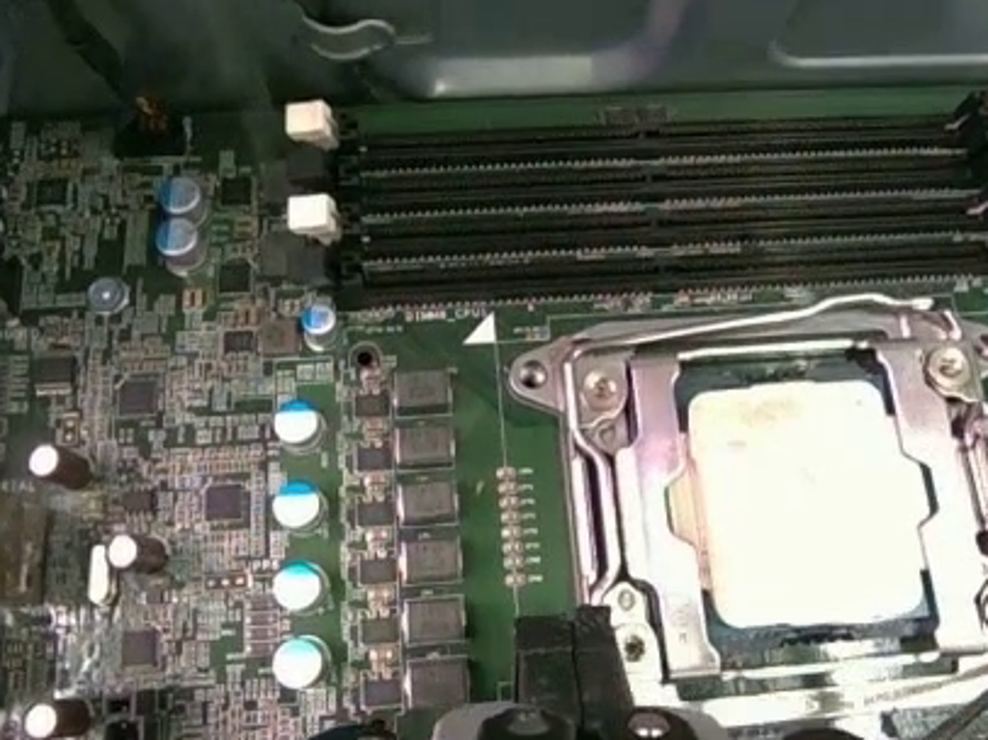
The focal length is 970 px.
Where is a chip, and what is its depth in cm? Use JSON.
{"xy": [434, 680], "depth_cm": 16.3}
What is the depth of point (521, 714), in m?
0.112
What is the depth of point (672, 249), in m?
0.199
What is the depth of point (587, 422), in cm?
18.2
